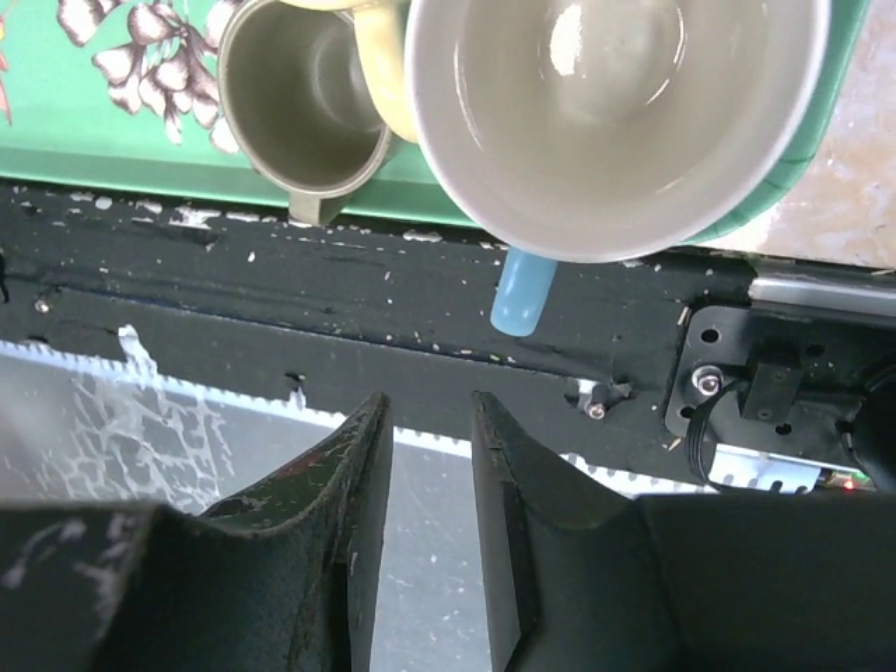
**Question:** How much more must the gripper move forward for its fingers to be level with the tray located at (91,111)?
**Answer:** 7.3 inches

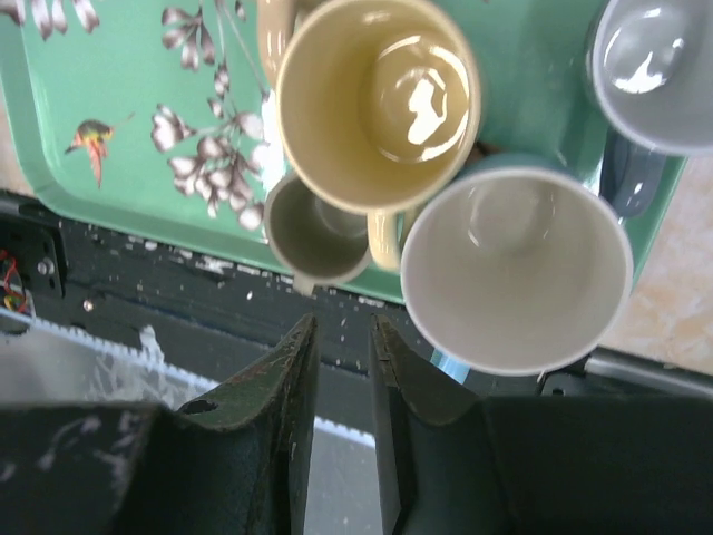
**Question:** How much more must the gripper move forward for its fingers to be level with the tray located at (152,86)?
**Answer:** 8.2 inches

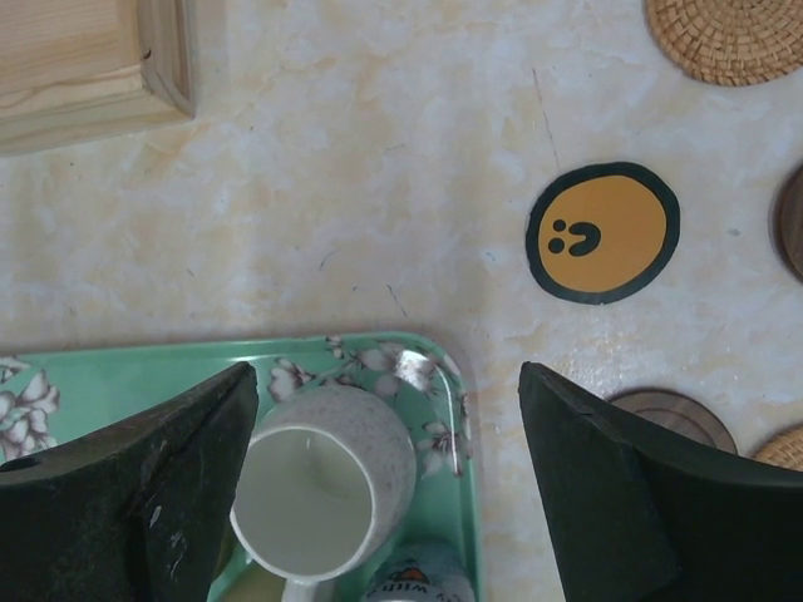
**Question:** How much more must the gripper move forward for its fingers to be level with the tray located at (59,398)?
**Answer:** 4.1 inches

